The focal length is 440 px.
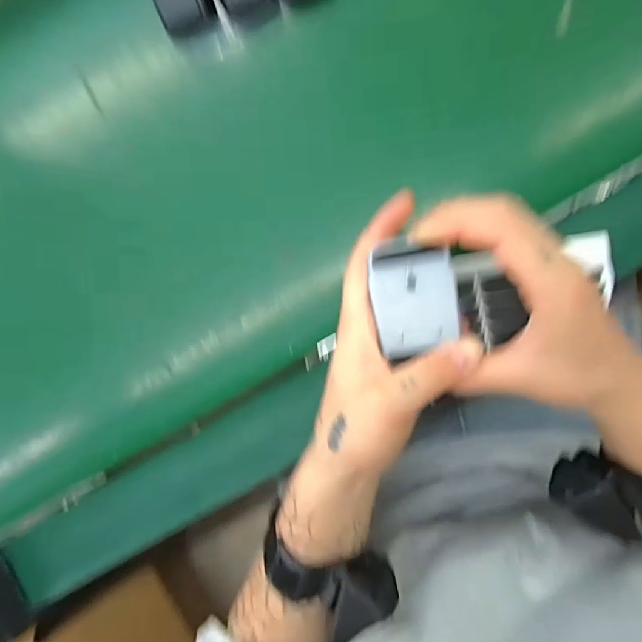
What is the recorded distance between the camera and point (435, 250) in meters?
0.23

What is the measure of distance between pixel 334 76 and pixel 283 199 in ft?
0.78

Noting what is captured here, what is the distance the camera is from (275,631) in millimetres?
317

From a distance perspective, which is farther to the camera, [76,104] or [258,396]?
[76,104]

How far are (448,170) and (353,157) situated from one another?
0.581ft

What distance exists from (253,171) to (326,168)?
139 millimetres

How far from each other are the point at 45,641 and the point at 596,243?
0.92 metres

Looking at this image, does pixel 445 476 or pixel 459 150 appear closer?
pixel 445 476

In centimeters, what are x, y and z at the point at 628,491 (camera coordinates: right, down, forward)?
(19.1, 10.5, 28.0)

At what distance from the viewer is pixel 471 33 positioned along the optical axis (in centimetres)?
66.4

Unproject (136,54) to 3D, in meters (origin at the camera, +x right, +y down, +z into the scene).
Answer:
(-0.262, -0.379, 0.597)

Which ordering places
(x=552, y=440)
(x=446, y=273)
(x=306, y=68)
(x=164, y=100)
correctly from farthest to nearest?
(x=306, y=68), (x=164, y=100), (x=552, y=440), (x=446, y=273)

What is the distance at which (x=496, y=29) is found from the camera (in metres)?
0.64

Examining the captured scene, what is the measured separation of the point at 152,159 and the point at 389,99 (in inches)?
16.72

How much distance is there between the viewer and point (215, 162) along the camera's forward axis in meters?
0.73

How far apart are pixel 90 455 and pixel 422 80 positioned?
2.431ft

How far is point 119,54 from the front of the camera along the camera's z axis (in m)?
0.59

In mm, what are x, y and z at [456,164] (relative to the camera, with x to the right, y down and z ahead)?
(243, -283, 761)

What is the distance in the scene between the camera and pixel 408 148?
778 millimetres

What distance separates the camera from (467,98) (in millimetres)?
707

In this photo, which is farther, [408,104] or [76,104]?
[408,104]

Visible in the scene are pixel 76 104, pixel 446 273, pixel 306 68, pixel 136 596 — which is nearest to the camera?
pixel 446 273

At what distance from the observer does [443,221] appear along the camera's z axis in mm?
222
